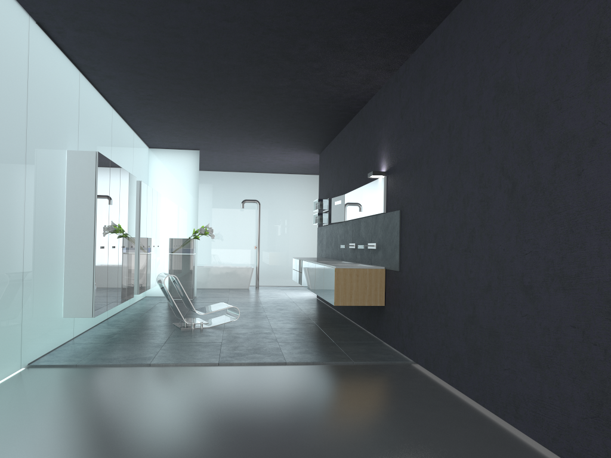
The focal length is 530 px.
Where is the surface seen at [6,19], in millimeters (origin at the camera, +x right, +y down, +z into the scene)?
(-2891, -2132, 5110)

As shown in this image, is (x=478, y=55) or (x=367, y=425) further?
(x=478, y=55)

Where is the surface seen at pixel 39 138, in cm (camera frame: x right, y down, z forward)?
(-303, -117, 601)

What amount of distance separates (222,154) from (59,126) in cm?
767

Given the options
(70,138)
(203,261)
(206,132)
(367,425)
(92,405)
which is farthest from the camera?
(203,261)

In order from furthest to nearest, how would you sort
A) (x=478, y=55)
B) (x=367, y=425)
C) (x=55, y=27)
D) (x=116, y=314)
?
(x=116, y=314), (x=55, y=27), (x=478, y=55), (x=367, y=425)

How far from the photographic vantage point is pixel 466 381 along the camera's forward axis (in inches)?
193

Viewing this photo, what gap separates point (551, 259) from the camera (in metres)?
3.61

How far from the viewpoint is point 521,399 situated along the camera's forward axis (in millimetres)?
3956

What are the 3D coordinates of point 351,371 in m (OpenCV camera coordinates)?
(0.51, 1.45, 5.88)

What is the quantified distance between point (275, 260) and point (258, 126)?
7526 millimetres

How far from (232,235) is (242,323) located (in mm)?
8564

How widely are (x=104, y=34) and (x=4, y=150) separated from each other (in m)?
1.94

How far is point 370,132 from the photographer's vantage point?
8.61 metres

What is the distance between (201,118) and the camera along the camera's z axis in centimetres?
1024

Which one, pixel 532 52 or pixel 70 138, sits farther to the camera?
pixel 70 138

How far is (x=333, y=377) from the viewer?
18.3 feet

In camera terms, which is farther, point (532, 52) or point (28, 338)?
point (28, 338)

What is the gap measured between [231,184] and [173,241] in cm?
518

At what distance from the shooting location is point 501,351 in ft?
14.0

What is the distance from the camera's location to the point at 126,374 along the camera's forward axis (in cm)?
554

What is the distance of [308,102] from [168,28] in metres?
3.39

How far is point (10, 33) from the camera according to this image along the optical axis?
521 centimetres
